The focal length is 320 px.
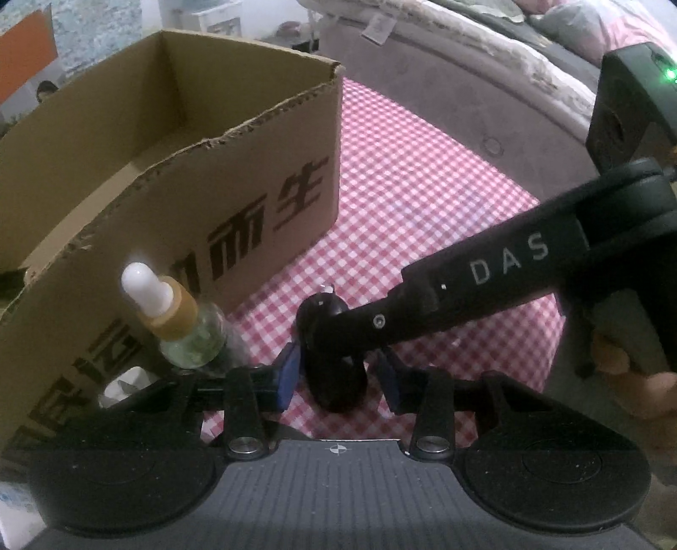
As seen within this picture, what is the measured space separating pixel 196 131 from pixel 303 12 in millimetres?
1961

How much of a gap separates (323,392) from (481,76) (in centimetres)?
50.3

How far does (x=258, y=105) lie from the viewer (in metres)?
0.17

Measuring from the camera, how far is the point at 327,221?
192 mm

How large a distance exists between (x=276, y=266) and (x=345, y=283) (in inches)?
1.62

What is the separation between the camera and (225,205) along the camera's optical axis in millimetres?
114

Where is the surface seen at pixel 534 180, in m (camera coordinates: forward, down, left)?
(0.447, -0.167, -0.330)

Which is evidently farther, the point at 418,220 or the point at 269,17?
the point at 269,17

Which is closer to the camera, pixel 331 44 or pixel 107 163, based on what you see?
pixel 107 163

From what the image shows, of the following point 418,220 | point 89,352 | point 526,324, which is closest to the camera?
point 89,352

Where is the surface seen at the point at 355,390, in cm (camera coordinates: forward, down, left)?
(13.5, 5.0, -0.7)

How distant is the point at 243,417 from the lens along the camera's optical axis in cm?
7.0

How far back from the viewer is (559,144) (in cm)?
36.6

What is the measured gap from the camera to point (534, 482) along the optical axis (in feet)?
0.14

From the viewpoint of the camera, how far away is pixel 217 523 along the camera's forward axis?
0.04 meters

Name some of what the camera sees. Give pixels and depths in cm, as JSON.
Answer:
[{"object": "red-and-white checked tablecloth", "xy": [423, 203], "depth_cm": 21.7}, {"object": "open cardboard box", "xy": [237, 203], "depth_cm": 12.0}]

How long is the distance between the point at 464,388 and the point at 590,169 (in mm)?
471

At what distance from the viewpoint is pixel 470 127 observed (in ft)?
1.57
